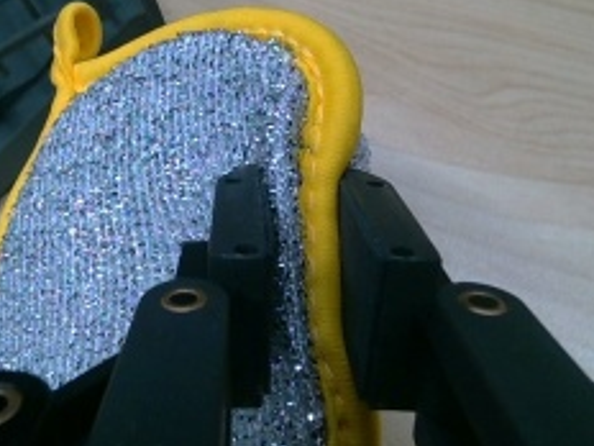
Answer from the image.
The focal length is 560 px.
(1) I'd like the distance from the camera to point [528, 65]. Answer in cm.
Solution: Somewhere near 21.2 cm.
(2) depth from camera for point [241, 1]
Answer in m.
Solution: 0.245 m.
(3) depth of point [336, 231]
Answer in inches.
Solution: 3.8 in.
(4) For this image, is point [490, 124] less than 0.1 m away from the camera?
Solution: No
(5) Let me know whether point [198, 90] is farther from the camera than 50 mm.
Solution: Yes
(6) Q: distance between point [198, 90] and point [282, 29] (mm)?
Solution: 21 mm or so.
